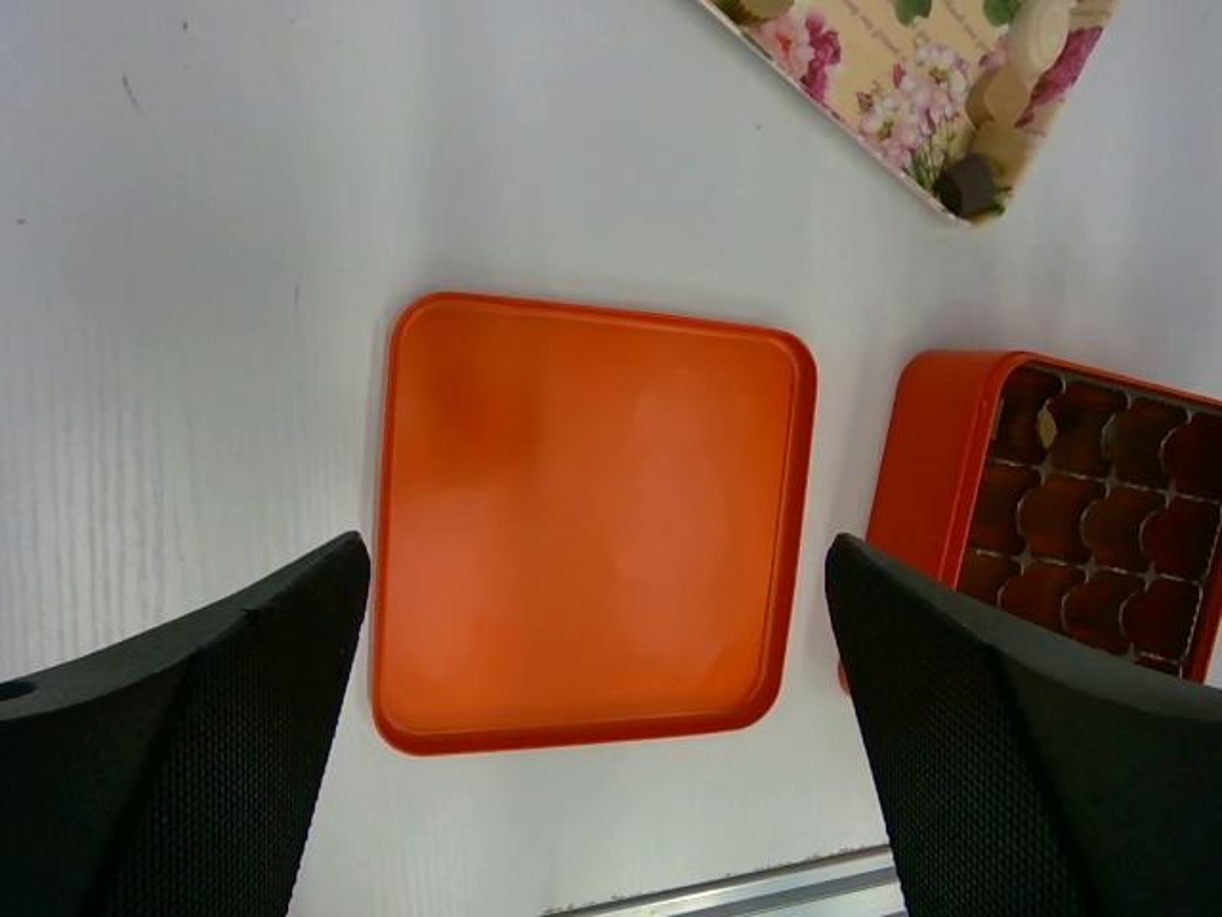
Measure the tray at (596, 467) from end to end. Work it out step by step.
Physical span: about 18.7 cm
Opposite edges: (578, 741), (607, 310)
Span in the image = sqrt((607 - 578)^2 + (741 - 310)^2) = 432 px
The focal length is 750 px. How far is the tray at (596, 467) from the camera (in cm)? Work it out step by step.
Depth = focal length * physical span / span in the image = 750 * 18.7 / 432 = 32.5 cm
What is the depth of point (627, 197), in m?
0.305
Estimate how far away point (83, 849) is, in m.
0.069
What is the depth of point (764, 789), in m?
0.373
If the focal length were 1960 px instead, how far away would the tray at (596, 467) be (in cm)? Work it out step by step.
Depth = focal length * physical span / span in the image = 1960 * 18.7 / 432 = 84.8 cm
